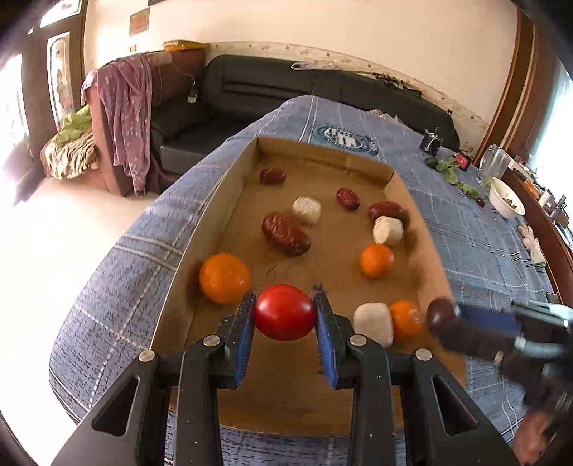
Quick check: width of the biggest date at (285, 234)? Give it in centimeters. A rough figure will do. 3 cm.
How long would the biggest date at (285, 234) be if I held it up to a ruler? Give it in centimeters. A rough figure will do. 4 cm.
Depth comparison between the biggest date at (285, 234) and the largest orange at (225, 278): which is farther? The biggest date.
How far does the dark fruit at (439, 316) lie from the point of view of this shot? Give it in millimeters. 93 mm.
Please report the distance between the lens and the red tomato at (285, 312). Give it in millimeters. 100 mm.
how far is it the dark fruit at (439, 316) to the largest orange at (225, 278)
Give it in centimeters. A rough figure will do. 13 cm.
